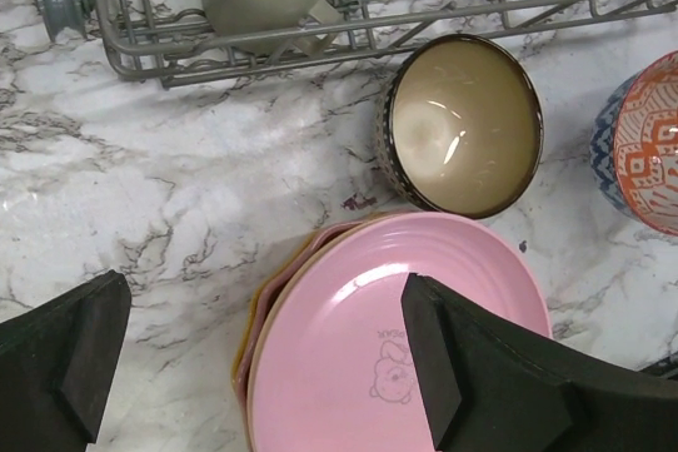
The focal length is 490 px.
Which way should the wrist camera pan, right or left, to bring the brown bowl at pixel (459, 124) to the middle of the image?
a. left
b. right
b. right
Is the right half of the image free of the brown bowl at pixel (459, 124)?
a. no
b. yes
a. no
